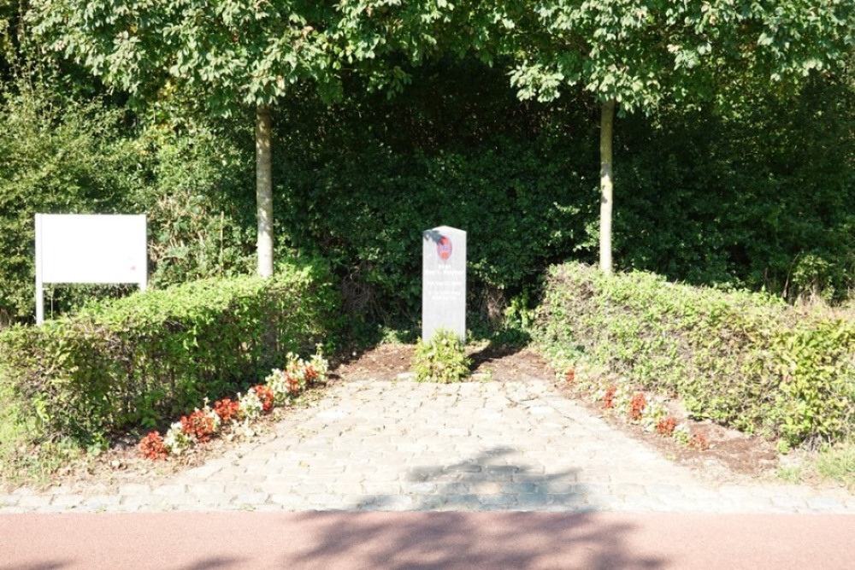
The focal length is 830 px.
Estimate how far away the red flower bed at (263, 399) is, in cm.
777.3
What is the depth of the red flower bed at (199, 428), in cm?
669.5
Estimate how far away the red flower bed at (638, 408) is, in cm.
738.7
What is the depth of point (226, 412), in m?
7.137
